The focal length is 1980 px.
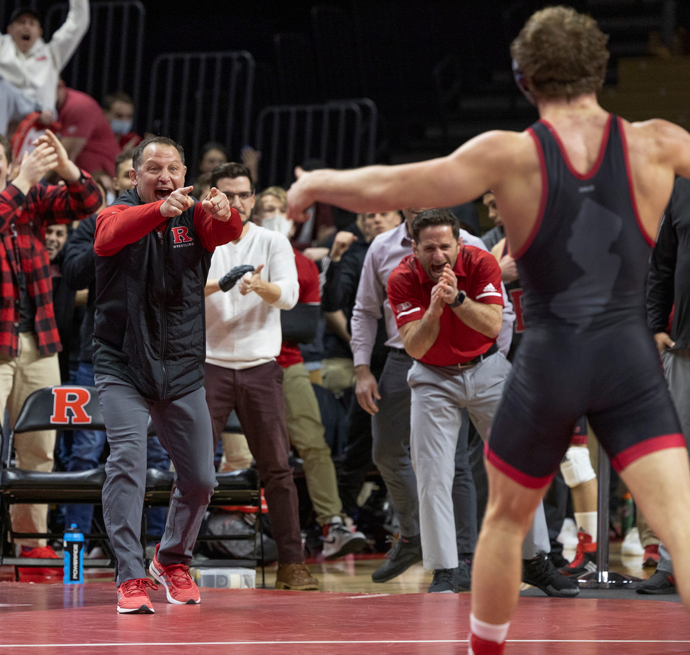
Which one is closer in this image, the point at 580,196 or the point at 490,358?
the point at 580,196

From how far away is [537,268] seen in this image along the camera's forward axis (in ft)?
16.0

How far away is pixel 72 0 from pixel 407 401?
666cm

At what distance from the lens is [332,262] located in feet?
42.3

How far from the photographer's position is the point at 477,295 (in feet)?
29.2

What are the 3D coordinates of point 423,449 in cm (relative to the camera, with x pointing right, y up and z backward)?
(35, -54, -883)

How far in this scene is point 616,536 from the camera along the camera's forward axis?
1390 centimetres

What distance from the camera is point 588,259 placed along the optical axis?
481cm

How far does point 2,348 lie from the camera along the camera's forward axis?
9898 millimetres

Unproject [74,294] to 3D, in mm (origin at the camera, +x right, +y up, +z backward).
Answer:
(-1606, 196, -11781)

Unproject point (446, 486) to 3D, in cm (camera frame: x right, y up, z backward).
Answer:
(45, -70, -873)

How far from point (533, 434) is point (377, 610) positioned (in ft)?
9.30

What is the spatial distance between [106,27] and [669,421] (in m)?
19.1

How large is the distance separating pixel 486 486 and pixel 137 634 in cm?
448

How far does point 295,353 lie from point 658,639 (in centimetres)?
583

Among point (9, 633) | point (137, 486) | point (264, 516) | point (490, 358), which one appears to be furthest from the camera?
point (264, 516)

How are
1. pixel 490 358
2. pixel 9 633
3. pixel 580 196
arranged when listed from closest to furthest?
pixel 580 196
pixel 9 633
pixel 490 358

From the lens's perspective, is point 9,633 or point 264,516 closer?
point 9,633

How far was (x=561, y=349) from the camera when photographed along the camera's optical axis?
15.8 ft

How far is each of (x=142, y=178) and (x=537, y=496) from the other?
3.43 m

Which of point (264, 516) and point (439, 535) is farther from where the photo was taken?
point (264, 516)

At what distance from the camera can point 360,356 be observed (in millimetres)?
10406

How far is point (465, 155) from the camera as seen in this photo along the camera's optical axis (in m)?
4.85
